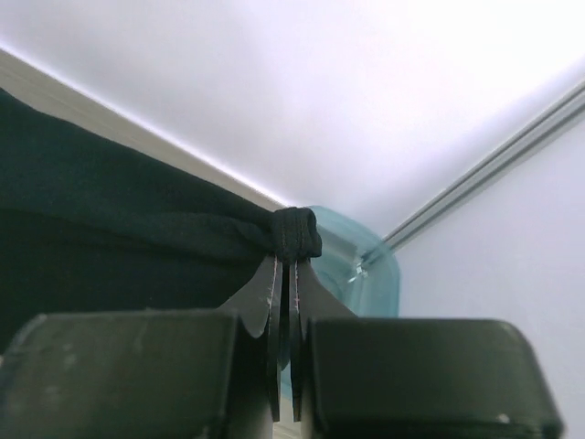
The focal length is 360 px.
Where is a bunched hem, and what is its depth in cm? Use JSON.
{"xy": [294, 233], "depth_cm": 13.7}
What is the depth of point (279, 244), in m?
0.136
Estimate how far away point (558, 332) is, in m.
0.380
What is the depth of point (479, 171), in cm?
60.6
